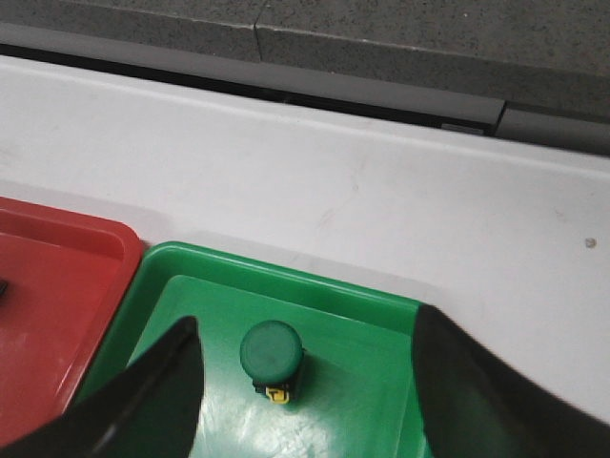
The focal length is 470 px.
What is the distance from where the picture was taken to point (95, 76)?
1.745 ft

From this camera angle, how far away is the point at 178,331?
103mm

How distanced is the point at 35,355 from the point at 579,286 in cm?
43.3

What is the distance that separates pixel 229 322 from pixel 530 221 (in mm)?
268

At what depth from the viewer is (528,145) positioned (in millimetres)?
443

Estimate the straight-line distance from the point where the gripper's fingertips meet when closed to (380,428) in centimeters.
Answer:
24.9

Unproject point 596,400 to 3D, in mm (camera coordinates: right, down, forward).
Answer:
(207, 128, 333)

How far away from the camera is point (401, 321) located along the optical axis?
35.4cm

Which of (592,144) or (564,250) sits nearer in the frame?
(564,250)

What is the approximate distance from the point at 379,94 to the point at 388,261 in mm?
168

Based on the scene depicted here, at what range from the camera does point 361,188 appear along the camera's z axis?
1.423 feet

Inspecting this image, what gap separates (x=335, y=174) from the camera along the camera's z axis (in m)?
0.444

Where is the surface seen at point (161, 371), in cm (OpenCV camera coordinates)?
(-2.5, 2.8, 8.5)

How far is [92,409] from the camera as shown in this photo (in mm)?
74

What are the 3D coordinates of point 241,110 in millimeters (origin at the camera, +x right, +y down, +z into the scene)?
(-63, -113, 493)

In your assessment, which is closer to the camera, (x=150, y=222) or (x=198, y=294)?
(x=198, y=294)

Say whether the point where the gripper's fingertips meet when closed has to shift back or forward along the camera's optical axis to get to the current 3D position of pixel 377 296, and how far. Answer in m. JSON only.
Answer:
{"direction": "forward", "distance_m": 0.234}

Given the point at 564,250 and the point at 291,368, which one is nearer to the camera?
the point at 291,368

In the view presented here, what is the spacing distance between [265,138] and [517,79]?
23.1 cm

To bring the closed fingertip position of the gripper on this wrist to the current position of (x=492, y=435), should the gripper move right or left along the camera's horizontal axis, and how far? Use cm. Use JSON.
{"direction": "right", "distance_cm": 2.4}

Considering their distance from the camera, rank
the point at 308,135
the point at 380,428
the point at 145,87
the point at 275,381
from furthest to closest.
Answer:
1. the point at 145,87
2. the point at 308,135
3. the point at 380,428
4. the point at 275,381

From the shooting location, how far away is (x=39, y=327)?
0.387 m

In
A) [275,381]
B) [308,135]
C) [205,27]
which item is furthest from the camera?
[308,135]

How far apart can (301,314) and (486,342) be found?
0.142 m

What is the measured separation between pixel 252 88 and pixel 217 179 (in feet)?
0.384

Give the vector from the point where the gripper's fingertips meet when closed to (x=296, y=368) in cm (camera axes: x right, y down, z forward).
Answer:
(-0.6, 6.0, 17.0)

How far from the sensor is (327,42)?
0.399 m
